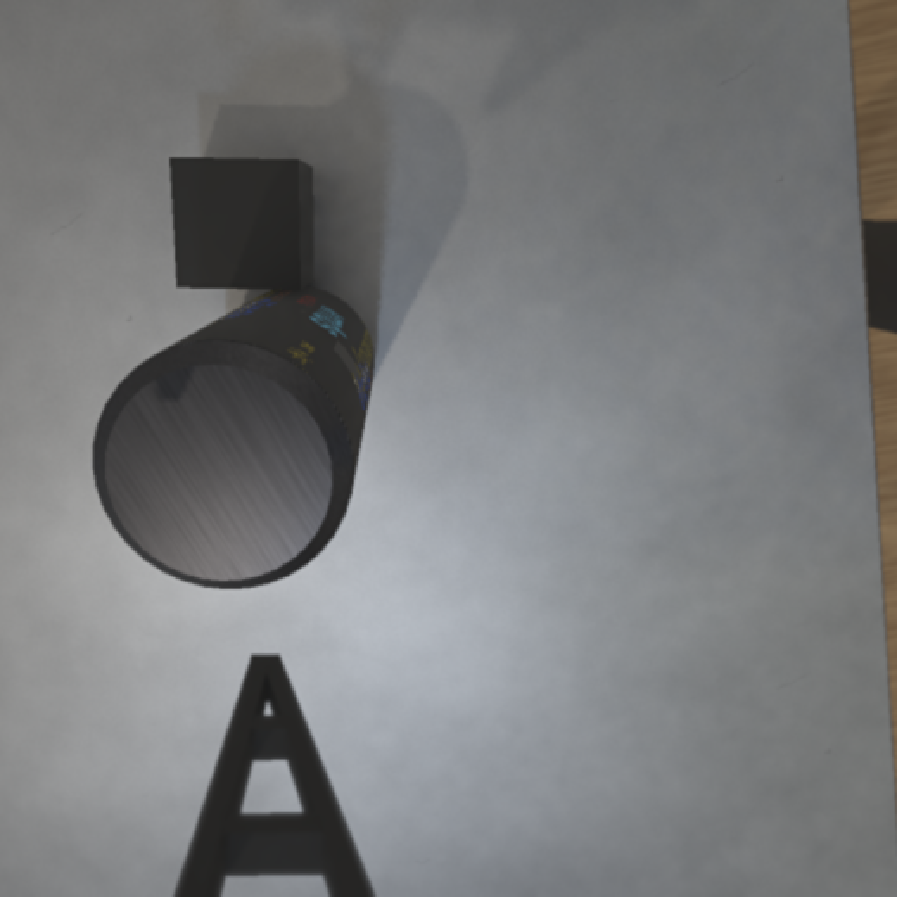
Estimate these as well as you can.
Query: What's the left-right and up-down distance between where the gripper is pointing and the can, in cm? Digits only. Count right and down as positive.
Result: [0.7, -1.6]
Query: How far does point (588,757) lie from the point of view of this shot, in cm? Digits only.
Result: 33.1
Query: How much up-down offset separates the cube from the TCP's approach line in the tool frame, in cm? Digits only. Count down as positive.
Result: -5.6
Query: Please report the distance between the fingertips and point (638,83). Measure in cm. Digits only.
Result: 24.3
Query: how far sideways is point (104,597) from the tool tip
Measure in cm. Digits only. Positive means right.
Result: -7.5
Query: Tell me the horizontal and vertical moves to align the end effector with point (588,757). Measure in cm. Digits only. Use signs: + is right and down.
Result: [11.8, 15.8]
